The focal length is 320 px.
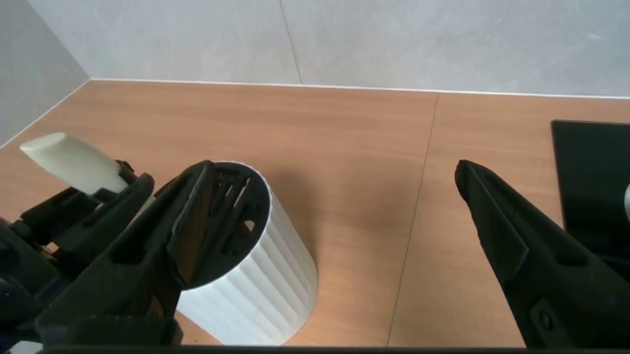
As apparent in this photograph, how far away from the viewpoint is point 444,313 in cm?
39.2

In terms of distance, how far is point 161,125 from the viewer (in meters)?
0.843

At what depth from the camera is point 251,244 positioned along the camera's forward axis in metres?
0.288

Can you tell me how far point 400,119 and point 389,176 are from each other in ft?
0.431

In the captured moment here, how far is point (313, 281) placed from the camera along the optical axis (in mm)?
429

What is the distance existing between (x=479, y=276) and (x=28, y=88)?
121.4cm

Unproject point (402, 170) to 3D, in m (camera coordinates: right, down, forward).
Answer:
(0.155, -0.012, 0.556)

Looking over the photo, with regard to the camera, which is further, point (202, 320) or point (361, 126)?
point (361, 126)

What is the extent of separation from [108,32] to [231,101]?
380 millimetres

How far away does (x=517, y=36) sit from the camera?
19.79 inches

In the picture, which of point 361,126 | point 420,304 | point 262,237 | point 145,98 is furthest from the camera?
point 145,98

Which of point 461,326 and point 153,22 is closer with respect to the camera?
point 461,326

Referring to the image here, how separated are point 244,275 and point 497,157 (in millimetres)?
453

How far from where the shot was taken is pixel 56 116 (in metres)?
0.991

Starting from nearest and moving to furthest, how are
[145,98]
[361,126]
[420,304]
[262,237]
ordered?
[262,237]
[420,304]
[361,126]
[145,98]

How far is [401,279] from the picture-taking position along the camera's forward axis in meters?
0.432

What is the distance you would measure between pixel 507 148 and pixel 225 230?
0.478 meters

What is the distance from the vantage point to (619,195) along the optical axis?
17.26 inches

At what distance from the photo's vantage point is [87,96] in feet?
3.433

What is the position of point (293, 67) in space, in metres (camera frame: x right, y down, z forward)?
(-0.040, -0.242, 0.707)

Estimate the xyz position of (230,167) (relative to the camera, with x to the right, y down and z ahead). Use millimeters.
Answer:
(-87, -11, 347)

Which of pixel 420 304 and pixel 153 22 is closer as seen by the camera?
pixel 420 304

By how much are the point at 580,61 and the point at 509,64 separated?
0.096m
